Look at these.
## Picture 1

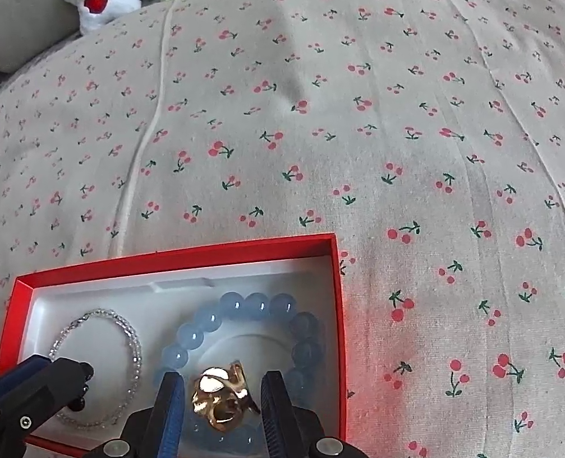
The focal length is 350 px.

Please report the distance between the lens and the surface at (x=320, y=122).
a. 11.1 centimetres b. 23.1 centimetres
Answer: b.
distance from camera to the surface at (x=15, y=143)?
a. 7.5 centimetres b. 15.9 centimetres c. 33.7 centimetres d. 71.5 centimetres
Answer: c.
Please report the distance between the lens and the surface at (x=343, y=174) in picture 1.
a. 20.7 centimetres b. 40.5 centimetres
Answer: a.
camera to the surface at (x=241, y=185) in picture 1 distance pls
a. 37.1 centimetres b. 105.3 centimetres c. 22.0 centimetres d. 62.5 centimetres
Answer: c.
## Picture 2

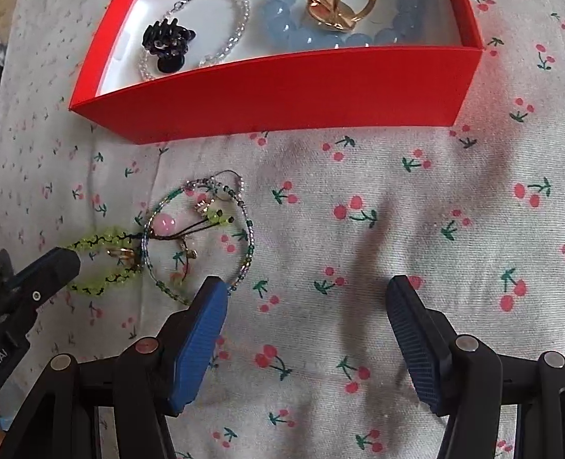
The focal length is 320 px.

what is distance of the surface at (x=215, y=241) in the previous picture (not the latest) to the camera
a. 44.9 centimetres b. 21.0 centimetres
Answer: b.
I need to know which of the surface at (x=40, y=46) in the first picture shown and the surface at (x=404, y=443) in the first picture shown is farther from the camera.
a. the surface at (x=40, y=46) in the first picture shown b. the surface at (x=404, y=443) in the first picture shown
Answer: a.
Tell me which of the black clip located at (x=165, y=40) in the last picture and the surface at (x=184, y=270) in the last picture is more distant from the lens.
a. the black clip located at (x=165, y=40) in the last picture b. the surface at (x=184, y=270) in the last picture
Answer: b.
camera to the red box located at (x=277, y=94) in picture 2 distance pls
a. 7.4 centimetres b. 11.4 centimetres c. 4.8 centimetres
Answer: b.
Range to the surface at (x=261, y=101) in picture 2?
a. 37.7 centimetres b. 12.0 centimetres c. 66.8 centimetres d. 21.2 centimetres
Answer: b.
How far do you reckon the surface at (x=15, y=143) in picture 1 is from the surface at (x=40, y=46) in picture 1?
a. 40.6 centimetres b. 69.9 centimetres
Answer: a.
